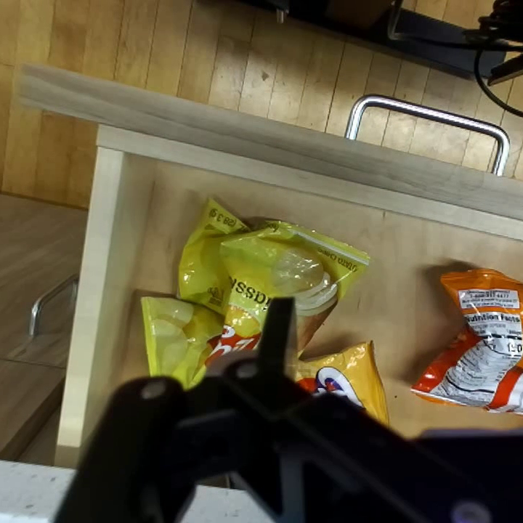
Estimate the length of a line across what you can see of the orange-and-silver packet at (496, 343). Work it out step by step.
Real size ≈ 9.5 cm
Edges: (484, 407), (510, 278)
Size in pixels = √((510 − 484)² + (407 − 278)²) = 132 px
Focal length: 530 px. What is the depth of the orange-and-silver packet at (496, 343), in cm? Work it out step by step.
Distance from the camera = focal length × real size / size in pixels = 530 × 9.5 / 132 = 38.1 cm
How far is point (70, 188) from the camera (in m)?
1.020
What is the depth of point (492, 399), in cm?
38.0
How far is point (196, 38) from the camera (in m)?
0.983
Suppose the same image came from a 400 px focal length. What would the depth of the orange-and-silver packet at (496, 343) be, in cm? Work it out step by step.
Distance from the camera = focal length × real size / size in pixels = 400 × 9.5 / 132 = 28.8 cm
